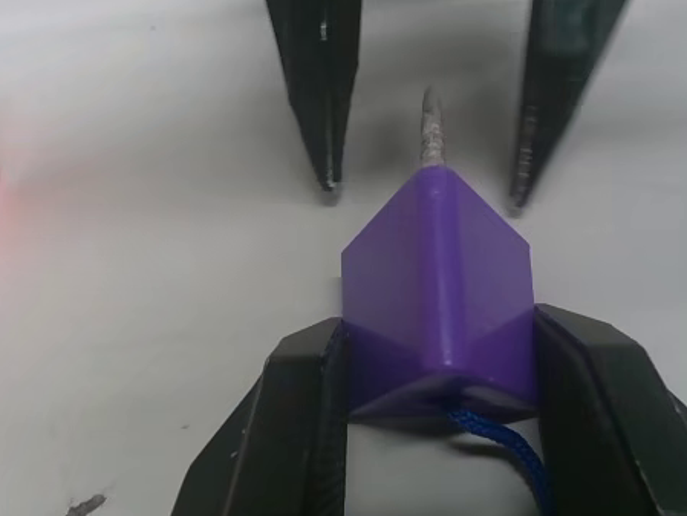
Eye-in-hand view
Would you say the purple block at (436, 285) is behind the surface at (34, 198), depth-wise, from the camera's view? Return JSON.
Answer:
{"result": false}
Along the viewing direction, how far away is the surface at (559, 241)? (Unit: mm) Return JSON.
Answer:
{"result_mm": 111}
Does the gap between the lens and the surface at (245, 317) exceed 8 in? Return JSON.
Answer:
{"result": false}
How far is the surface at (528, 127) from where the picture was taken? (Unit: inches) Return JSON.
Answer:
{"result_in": 4}
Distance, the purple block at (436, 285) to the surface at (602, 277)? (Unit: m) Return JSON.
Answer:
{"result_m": 0.04}
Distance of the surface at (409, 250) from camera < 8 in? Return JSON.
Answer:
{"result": true}
